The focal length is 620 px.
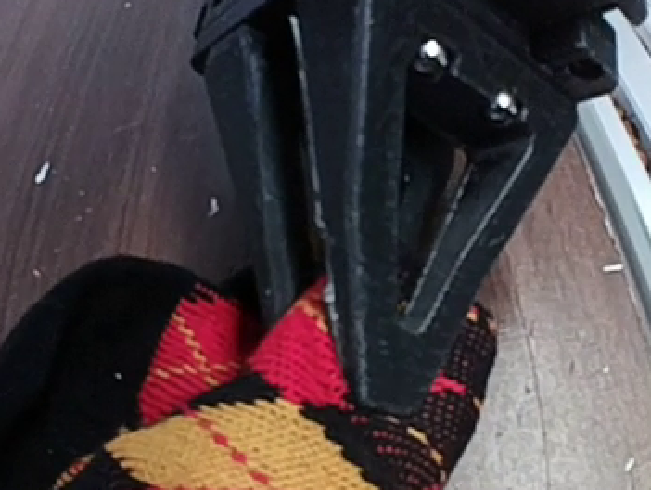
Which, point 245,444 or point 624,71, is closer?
point 245,444

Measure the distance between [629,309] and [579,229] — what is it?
1.15 inches

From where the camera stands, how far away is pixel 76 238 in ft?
0.588

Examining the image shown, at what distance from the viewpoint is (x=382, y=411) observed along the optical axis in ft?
0.335

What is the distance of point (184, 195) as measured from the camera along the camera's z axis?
0.188 m

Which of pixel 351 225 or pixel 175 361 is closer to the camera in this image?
pixel 351 225

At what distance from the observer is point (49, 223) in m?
0.183

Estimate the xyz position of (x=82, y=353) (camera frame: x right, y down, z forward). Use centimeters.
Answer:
(-5.4, 2.5, 13.1)

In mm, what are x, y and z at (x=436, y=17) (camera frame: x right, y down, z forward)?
(20, -39, 103)

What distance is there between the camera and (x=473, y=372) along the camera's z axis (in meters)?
0.118

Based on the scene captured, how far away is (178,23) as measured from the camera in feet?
0.795

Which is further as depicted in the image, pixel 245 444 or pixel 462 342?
pixel 462 342

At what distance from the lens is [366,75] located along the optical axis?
9.7cm

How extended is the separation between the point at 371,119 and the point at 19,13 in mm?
237

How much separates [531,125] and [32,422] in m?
0.124

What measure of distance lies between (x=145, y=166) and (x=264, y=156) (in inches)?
3.44

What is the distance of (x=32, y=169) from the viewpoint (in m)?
0.197

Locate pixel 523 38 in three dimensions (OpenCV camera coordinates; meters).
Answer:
(0.041, -0.042, 0.118)

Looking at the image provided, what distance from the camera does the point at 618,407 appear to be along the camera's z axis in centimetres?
14.4

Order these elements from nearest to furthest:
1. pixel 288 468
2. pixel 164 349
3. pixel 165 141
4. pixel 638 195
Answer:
1. pixel 288 468
2. pixel 164 349
3. pixel 638 195
4. pixel 165 141

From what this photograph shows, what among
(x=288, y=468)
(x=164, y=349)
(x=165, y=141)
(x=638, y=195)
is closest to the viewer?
(x=288, y=468)

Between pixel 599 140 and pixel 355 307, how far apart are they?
138mm

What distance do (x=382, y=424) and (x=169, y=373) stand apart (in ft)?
0.167
